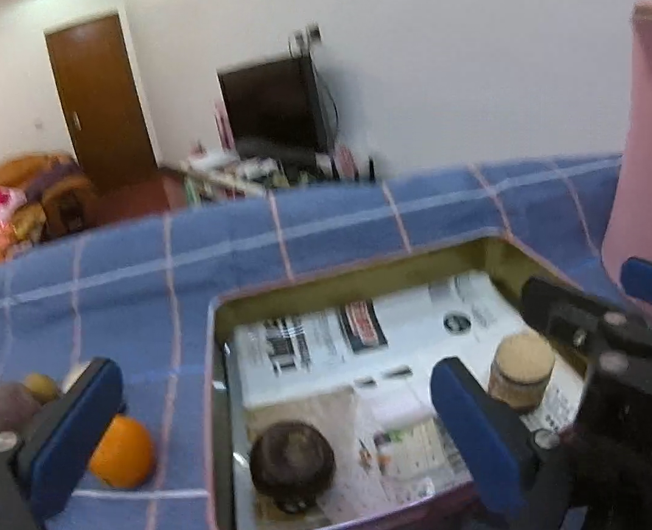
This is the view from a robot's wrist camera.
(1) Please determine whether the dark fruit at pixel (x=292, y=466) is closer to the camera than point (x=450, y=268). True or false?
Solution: True.
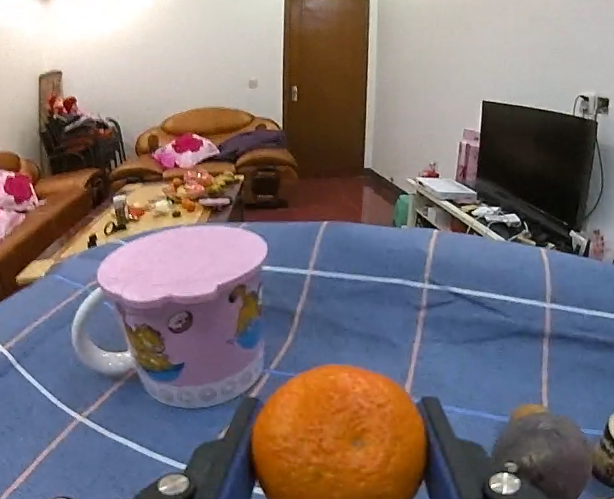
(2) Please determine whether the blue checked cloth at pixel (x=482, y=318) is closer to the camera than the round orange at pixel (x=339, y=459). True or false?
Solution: False.
